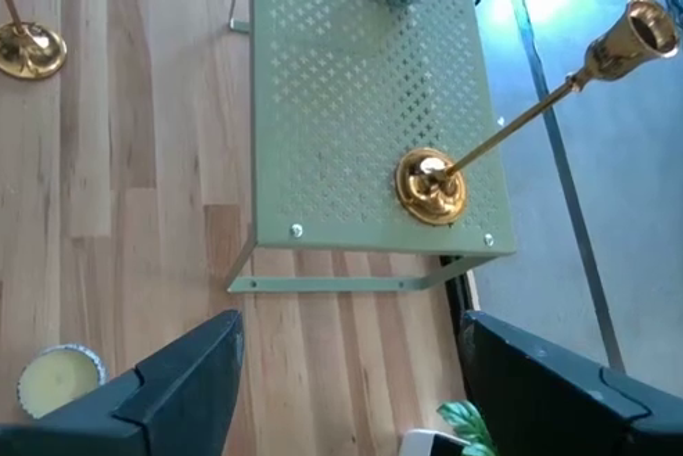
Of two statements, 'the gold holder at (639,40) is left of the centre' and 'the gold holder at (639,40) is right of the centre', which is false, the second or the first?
The first.
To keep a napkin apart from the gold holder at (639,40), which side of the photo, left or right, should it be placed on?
Left.
